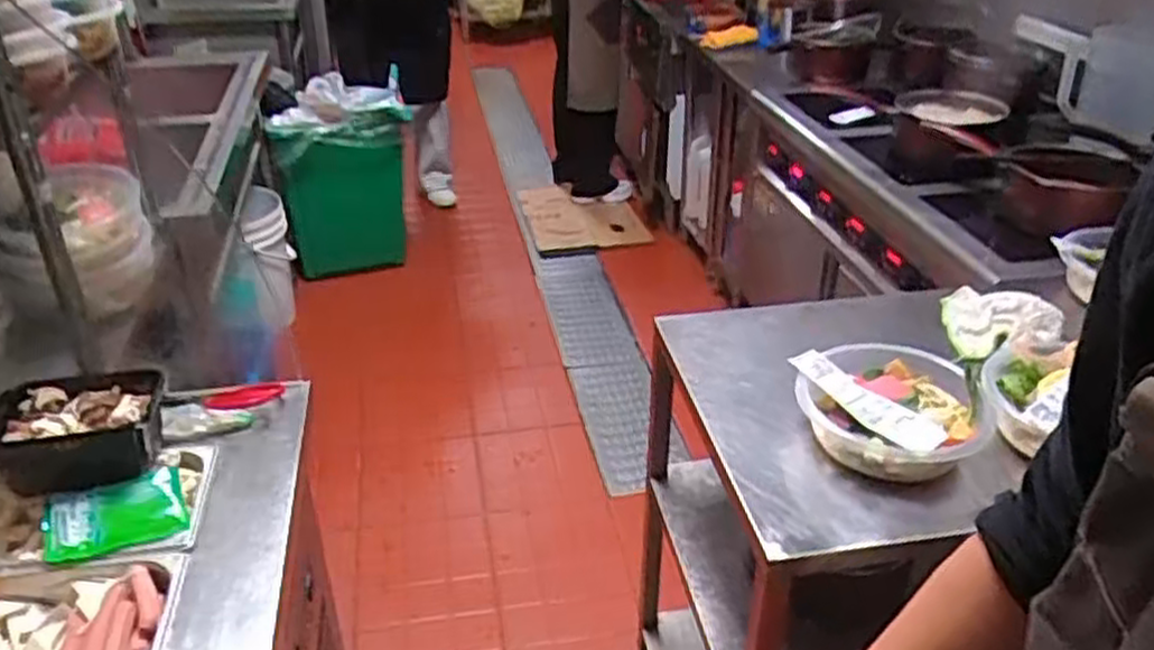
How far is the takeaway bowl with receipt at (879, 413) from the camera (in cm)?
107.5
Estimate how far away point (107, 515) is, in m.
0.927
